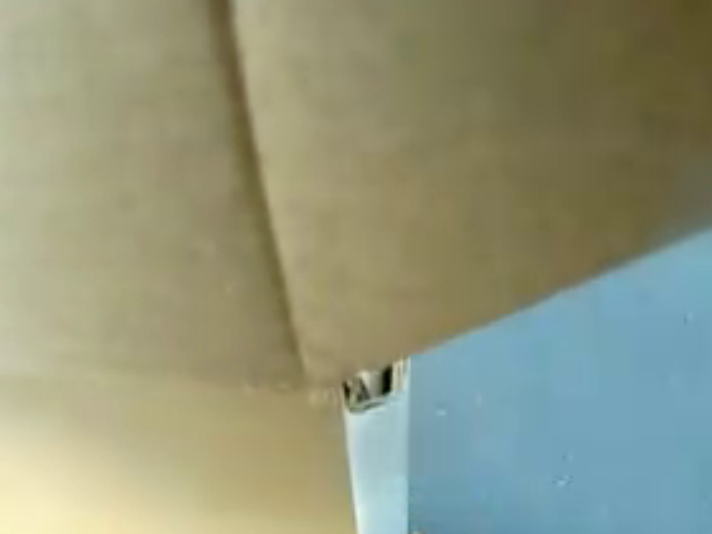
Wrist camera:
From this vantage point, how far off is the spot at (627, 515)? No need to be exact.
18cm or so.
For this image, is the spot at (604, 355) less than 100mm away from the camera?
no
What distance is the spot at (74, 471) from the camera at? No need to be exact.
Depth: 12cm.
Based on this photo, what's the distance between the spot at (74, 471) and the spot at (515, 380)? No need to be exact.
Best guess: 20cm.
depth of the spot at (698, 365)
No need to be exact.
Roughly 22cm from the viewpoint.
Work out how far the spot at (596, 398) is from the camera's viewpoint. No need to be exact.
The camera is 22cm from the spot at (596, 398).
